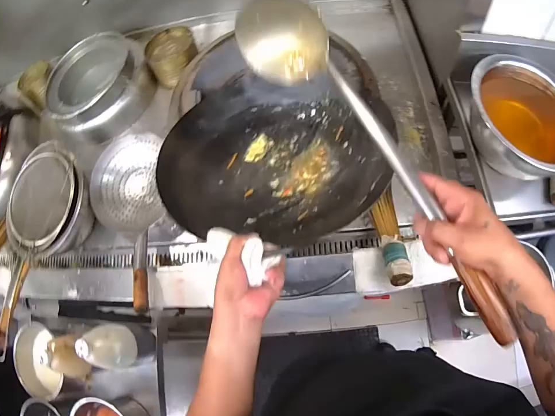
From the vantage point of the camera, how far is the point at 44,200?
0.809 meters

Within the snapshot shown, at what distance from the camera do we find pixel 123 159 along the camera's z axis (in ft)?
2.891

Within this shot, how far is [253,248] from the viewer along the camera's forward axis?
44.6cm

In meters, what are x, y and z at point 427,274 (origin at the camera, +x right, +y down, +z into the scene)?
(0.294, 0.133, 0.654)

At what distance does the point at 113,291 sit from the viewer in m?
0.774

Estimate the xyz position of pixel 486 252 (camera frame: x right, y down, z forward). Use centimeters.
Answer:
(19.7, 4.3, 29.6)

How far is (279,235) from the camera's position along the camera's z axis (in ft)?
1.985

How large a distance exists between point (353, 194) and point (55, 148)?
2.478 ft

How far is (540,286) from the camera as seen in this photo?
284 mm

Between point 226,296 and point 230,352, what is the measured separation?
70mm

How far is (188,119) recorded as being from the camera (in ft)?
2.325

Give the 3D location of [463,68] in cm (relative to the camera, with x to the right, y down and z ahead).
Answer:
(43.5, -33.5, 72.2)

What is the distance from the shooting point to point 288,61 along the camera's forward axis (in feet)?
1.581

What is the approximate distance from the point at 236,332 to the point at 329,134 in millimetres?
463

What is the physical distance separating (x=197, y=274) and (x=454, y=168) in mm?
638

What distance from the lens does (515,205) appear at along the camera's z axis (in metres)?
0.634
